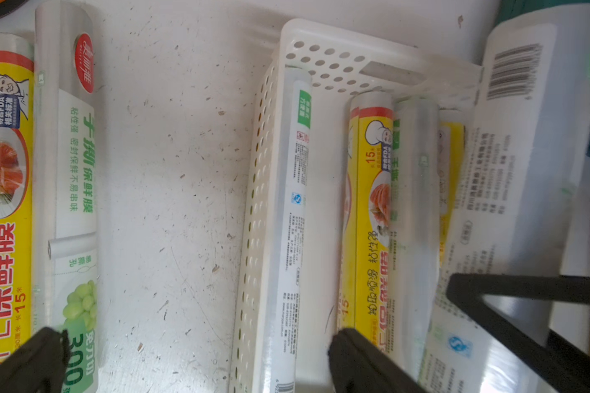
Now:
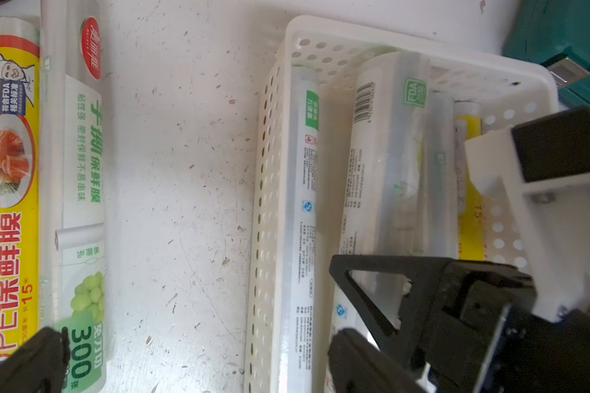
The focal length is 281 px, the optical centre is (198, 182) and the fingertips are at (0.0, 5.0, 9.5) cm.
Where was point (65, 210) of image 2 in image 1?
[58, 220]
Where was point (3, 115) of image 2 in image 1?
out of view
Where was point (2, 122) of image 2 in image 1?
out of view
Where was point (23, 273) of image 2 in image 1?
[16, 282]
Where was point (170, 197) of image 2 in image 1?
[161, 206]
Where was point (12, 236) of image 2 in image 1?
[5, 246]
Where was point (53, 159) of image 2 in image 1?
[46, 171]
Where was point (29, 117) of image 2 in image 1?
[23, 129]
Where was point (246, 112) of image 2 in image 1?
[235, 123]
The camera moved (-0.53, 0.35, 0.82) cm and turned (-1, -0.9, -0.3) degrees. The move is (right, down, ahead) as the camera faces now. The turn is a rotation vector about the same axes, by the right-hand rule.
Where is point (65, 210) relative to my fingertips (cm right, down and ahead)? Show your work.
Same point in image 1: (58, 220)
Lens distortion: small
Without the rotation = (58, 220) rotated by (1, 0.9, 0.3) degrees = (64, 214)
Parallax in y = 214 - 210 = 4 px, too small to triangulate
Estimated depth ≈ 20.6 cm
Right of the camera ≈ -9.8 cm
Down from the camera ≈ 1.9 cm
From the fingertips = (right, down, depth) - fingertips = (-9.8, 1.9, 20.6) - (0.0, 5.0, 9.5) = (-9.8, -3.1, 11.1) cm
Is that point where the fingertips would close? no
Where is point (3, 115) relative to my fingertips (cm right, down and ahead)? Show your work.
Same point in image 1: out of view, so can't triangulate
Estimated depth ≈ 21.6 cm
Right of the camera ≈ -15.0 cm
Down from the camera ≈ -4.9 cm
From the fingertips = (right, down, depth) - fingertips = (-15.0, -4.9, 21.6) - (0.0, 5.0, 9.5) = (-15.0, -9.9, 12.1) cm
Is that point where the fingertips would close? no
